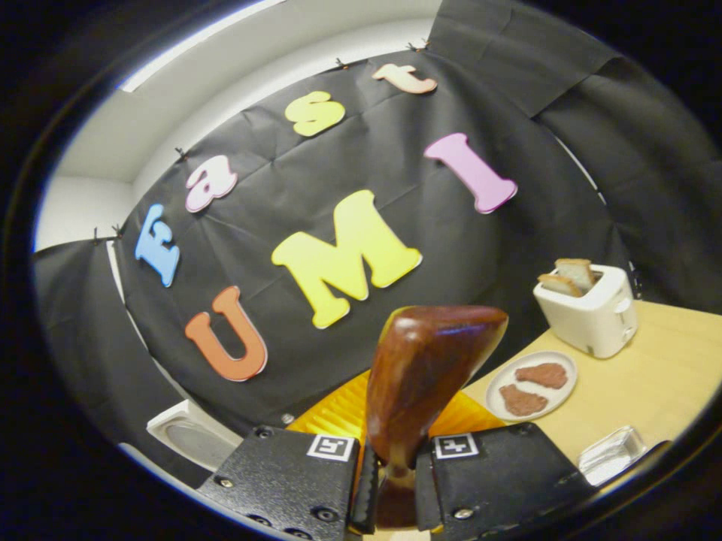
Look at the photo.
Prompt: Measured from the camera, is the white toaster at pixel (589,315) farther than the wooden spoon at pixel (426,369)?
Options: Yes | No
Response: Yes

